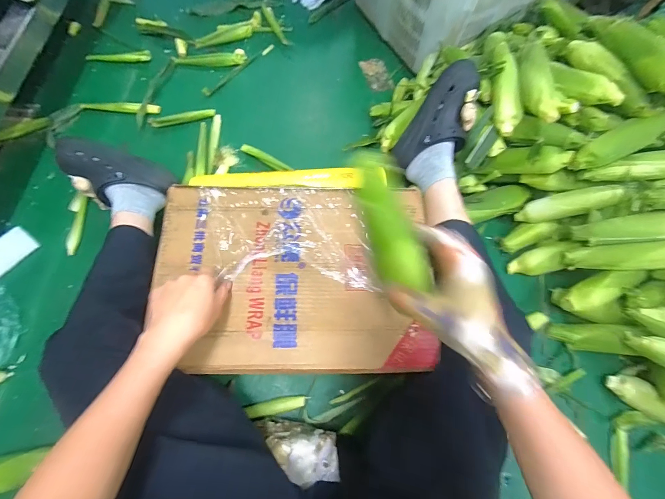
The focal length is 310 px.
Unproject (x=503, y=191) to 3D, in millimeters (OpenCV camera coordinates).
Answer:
(411, -139, 751)

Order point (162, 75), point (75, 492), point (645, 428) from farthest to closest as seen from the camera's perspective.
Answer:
point (162, 75) → point (645, 428) → point (75, 492)

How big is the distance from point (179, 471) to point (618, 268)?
31.78 inches

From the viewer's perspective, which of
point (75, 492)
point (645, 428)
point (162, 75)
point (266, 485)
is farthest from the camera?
point (162, 75)

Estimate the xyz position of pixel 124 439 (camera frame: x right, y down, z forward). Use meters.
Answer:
(-0.205, 0.187, 0.308)

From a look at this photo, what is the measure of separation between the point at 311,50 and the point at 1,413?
111.4 centimetres

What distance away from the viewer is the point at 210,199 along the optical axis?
20.65 inches

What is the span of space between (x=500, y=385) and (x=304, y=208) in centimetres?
36.9

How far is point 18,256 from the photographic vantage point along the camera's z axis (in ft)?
2.259

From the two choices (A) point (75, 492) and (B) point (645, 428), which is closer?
(A) point (75, 492)

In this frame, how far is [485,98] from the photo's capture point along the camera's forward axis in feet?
2.253

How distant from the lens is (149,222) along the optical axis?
620mm

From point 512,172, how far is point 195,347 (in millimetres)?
715

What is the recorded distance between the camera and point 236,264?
48.4cm

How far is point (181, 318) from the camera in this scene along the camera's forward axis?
0.372 m

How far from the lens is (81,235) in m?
0.709

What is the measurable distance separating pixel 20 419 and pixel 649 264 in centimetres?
121.1

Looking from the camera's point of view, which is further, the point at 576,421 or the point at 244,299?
the point at 576,421

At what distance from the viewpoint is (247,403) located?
0.585 meters

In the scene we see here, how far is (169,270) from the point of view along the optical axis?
18.79 inches

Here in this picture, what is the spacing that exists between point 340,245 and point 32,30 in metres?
0.897

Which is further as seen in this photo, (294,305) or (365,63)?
(365,63)

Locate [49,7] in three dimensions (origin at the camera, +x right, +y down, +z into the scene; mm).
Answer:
(-687, -588, 759)
